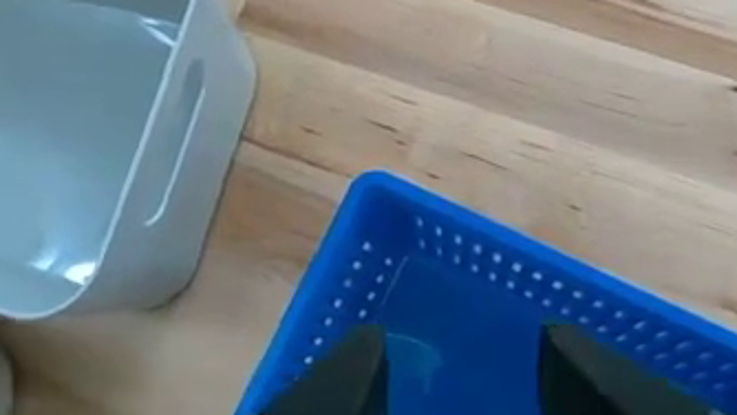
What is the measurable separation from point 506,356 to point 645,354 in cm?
5.1

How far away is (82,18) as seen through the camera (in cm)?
33.7

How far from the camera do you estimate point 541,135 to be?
0.946 feet

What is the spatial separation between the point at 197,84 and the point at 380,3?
9.8cm

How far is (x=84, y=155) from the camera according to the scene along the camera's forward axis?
32.1 centimetres

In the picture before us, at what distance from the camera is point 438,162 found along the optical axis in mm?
293

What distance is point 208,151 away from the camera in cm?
28.1

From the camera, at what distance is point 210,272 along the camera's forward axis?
11.81 inches

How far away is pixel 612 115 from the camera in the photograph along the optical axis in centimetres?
28.5

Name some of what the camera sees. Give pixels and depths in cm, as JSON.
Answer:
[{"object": "blue basket", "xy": [479, 391], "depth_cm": 26.7}]

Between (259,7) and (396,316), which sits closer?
(396,316)

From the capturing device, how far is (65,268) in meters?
0.311

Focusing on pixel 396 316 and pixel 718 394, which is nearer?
pixel 718 394

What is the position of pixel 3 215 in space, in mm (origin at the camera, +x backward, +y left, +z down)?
(-322, 162, 4)

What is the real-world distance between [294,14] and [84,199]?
12.3cm

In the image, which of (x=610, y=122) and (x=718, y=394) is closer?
(x=718, y=394)

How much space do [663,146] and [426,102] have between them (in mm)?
96

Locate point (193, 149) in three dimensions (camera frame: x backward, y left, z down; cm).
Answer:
(-26.7, 6.4, -2.1)
